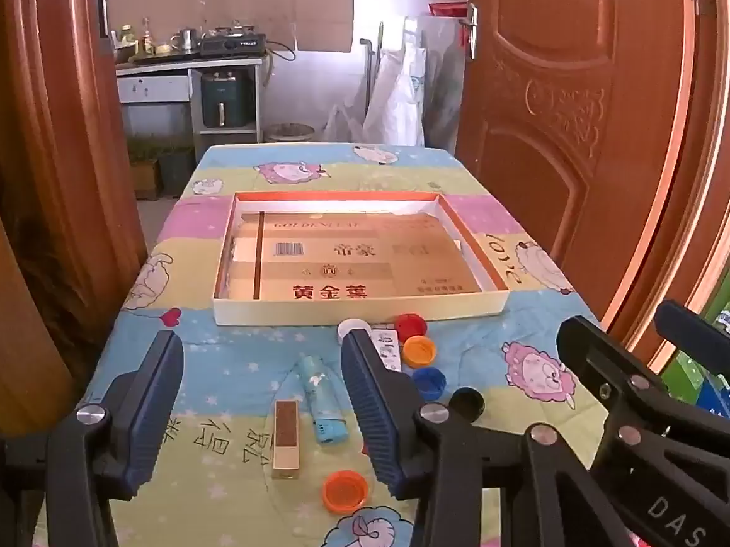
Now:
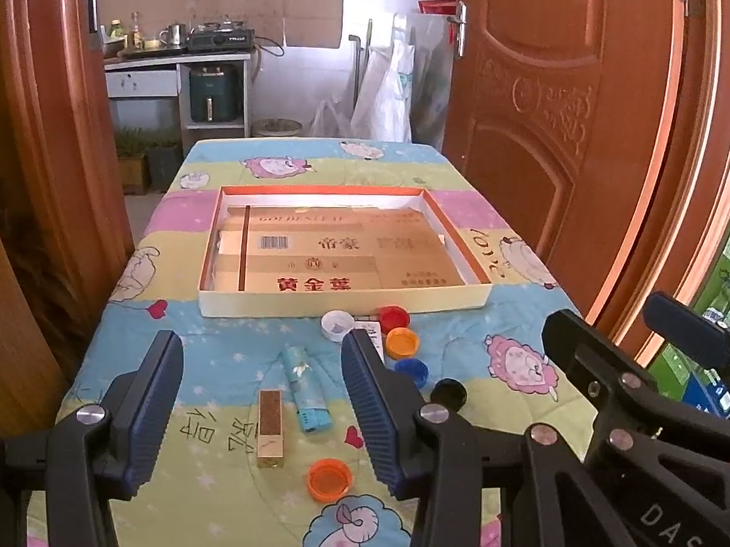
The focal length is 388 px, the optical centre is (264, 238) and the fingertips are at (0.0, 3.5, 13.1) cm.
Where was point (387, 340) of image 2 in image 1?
[404, 349]
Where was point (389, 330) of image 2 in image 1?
[406, 338]
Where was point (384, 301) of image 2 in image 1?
[401, 308]
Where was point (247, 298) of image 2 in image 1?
[261, 306]
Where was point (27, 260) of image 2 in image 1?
[36, 265]
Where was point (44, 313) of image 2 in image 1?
[54, 320]
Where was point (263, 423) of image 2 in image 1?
[278, 434]
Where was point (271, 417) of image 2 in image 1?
[287, 428]
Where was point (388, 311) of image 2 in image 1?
[405, 319]
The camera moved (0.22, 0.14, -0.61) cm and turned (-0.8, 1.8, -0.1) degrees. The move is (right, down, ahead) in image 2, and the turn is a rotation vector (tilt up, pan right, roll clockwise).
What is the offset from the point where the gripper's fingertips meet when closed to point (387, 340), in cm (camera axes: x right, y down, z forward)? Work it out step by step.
Match in image 1: (404, 349)
Lens distortion: small
With the camera's turn undone = (404, 349) rotated by (0.8, -1.8, 0.1) degrees = (390, 342)
Disparity in x = 390 − 387 = 3 px, too small to triangulate
Depth ≈ 32.3 cm
Right of the camera ≈ 10.8 cm
Down from the camera ≈ 9.1 cm
Offset = (right, down, depth) − fingertips = (10.8, 9.1, 32.3) − (0.0, 3.5, 13.1) = (10.8, 5.6, 19.2) cm
Between the fingers? no
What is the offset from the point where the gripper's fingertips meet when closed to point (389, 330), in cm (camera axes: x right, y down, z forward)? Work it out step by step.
Match in image 1: (406, 338)
Lens distortion: small
With the camera's turn undone = (406, 338) rotated by (0.8, -1.8, 0.1) degrees = (392, 331)
Disparity in x = 392 − 389 = 3 px, too small to triangulate
Depth ≈ 33.5 cm
Right of the camera ≈ 11.4 cm
Down from the camera ≈ 8.4 cm
Offset = (right, down, depth) − fingertips = (11.4, 8.4, 33.5) − (0.0, 3.5, 13.1) = (11.4, 4.9, 20.4) cm
Between the fingers? no
